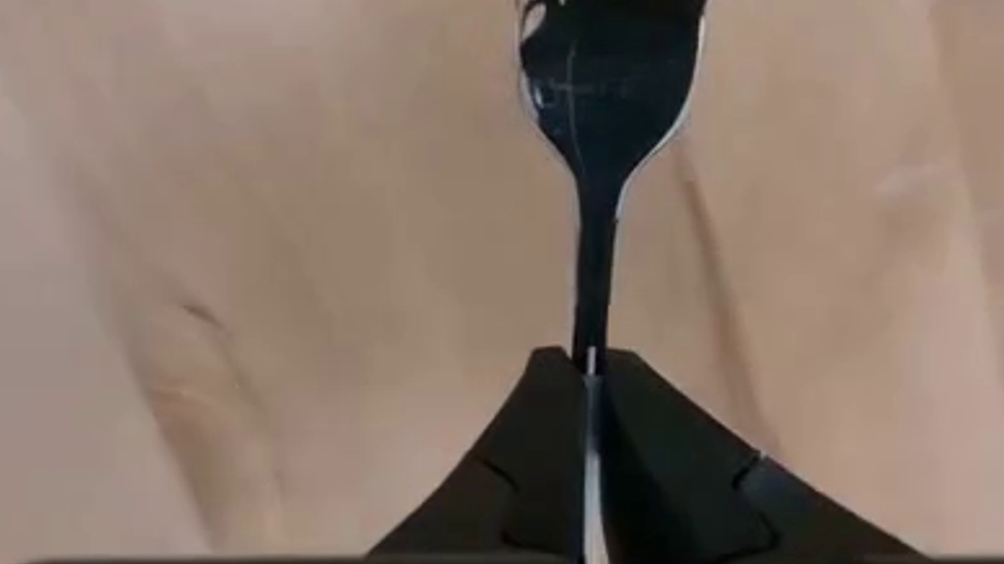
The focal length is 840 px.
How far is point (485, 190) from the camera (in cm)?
12.9
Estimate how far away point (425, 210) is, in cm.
12.8
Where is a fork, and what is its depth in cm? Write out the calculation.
Pixel: (609, 34)
Opposite edges: (521, 76), (692, 76)
Apparent size = 692 - 521 = 171 px
Real size ~ 1.9 cm
Distance = focal length * real size / apparent size = 840 * 1.9 / 171 = 9.3 cm
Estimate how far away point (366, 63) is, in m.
0.123
